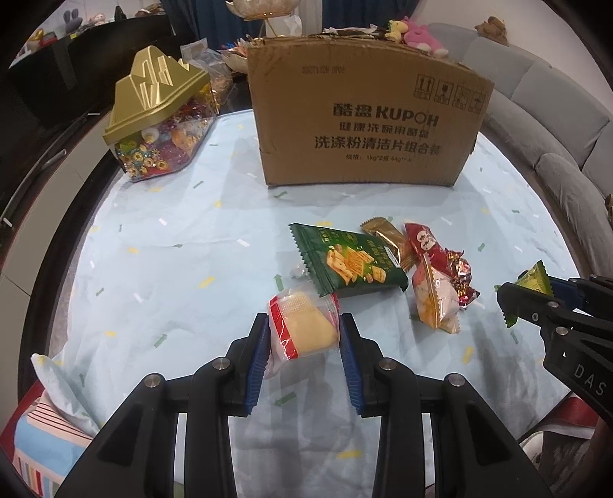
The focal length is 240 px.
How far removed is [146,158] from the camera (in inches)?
9.89

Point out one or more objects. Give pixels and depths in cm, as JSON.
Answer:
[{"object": "green cracker pack", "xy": [348, 260], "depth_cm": 14.1}, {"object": "gold wrapper", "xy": [387, 237], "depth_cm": 19.8}, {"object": "brown cardboard box", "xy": [364, 123], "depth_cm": 18.0}, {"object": "gold-lidded candy jar", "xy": [159, 114], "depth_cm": 20.3}]

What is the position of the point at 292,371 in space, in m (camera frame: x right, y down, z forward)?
(-0.008, 0.076, 0.149)

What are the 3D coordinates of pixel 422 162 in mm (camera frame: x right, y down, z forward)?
(129, -106, 216)

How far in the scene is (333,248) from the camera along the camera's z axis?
141 millimetres

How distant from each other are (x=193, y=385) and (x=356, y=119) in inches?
8.50

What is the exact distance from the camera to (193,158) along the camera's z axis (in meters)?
0.295

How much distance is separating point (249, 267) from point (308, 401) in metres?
0.116

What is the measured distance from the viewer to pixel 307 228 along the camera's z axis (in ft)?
0.485

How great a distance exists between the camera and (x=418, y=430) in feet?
0.149

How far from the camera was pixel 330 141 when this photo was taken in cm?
19.8

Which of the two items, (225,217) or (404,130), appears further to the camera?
(225,217)

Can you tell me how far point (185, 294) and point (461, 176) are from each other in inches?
14.27

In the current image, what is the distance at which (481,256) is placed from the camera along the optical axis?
192 mm

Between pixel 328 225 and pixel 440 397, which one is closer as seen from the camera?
pixel 440 397

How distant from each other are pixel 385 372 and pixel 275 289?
123 mm

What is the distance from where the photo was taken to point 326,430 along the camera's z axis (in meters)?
0.126

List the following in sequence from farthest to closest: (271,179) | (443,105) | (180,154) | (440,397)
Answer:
(180,154) → (271,179) → (443,105) → (440,397)
